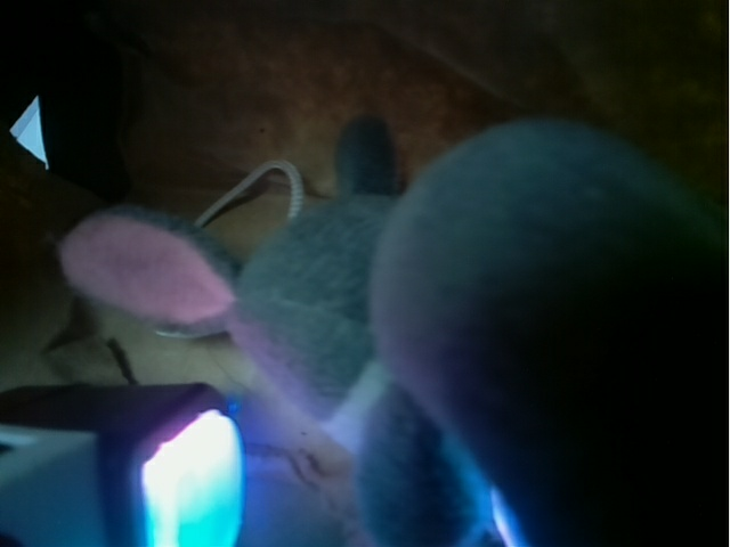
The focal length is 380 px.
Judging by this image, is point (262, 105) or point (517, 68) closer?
point (517, 68)

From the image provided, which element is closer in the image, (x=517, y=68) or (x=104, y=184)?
(x=517, y=68)

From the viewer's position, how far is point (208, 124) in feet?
0.235

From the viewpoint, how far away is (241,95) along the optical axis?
0.070 metres

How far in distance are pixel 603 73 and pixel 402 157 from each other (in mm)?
38

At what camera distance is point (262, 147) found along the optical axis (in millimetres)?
74

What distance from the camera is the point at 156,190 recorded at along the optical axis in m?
0.079

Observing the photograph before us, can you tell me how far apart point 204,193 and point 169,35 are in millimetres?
29

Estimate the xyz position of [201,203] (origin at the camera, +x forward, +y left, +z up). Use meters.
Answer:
(0.078, 0.030, 0.016)

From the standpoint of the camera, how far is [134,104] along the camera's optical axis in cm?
7.1

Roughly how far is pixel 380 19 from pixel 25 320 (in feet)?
0.283

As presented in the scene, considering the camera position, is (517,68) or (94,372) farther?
(94,372)

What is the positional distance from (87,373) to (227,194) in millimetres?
44

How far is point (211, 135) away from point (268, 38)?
2.1 centimetres

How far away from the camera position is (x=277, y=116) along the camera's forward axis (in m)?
0.072

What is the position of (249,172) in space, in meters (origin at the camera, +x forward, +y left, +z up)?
(0.075, 0.020, 0.021)

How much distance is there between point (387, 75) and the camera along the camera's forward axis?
67 mm

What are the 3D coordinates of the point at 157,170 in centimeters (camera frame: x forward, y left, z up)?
(7.7, 3.9, 2.3)

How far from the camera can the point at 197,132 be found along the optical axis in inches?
2.85

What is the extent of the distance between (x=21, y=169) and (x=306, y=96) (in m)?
0.060

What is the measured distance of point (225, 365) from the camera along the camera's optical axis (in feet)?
0.215
